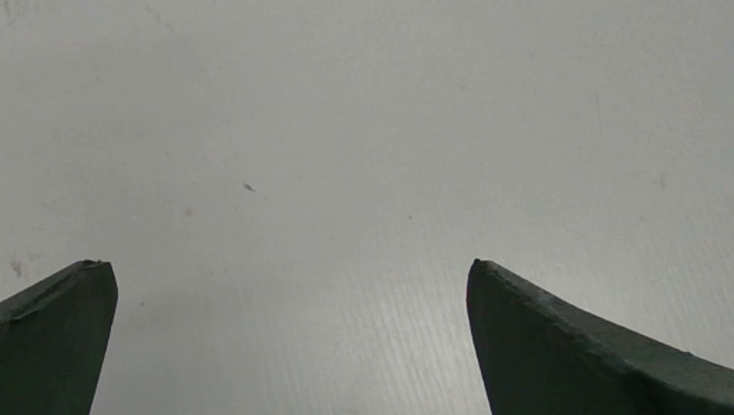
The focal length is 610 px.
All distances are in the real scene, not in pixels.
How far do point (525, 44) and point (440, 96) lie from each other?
5.8 centimetres

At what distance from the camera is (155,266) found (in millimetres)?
321

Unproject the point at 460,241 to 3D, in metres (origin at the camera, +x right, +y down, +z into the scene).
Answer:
(0.048, 0.018, 0.332)

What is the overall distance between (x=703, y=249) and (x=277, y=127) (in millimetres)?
233

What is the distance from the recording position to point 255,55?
348 mm

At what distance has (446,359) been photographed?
0.319 m

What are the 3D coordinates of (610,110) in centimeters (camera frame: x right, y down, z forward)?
(13.2, -5.3, 35.1)

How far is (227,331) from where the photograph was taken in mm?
316

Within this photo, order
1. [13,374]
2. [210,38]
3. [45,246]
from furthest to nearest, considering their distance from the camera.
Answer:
[210,38] > [45,246] > [13,374]

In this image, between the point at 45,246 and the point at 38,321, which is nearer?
the point at 38,321

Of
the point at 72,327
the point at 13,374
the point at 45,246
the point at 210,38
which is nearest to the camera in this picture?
the point at 13,374

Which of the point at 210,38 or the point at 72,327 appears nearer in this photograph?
the point at 72,327

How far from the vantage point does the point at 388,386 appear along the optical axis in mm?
315

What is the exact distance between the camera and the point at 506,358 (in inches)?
4.94

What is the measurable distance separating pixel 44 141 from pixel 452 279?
0.794ft

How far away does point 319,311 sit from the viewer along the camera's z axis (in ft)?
1.052

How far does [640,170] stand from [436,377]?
0.510ft

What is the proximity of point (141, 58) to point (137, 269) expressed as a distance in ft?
0.408

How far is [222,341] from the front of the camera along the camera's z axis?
0.315 meters

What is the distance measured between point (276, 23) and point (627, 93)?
20.1 cm

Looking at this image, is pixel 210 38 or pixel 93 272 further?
pixel 210 38

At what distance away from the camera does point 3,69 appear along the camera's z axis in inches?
13.41

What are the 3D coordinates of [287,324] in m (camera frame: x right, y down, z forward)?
(-0.042, 0.061, 0.318)
